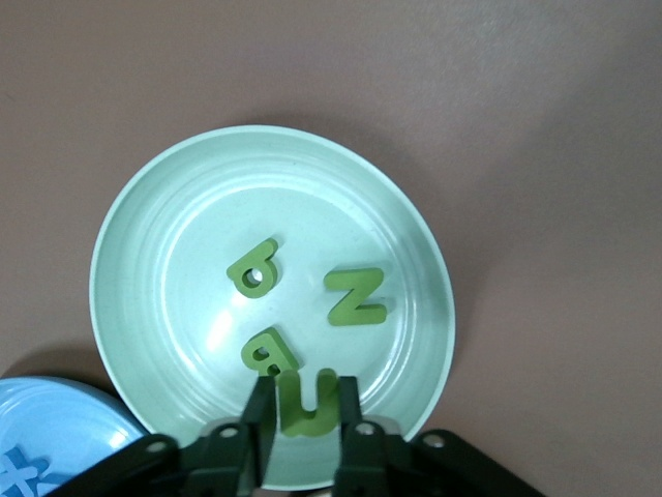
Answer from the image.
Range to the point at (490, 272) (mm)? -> 211 mm
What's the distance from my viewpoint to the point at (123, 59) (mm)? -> 223 mm
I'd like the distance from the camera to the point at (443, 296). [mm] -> 192 mm
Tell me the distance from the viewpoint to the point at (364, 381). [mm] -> 226 mm
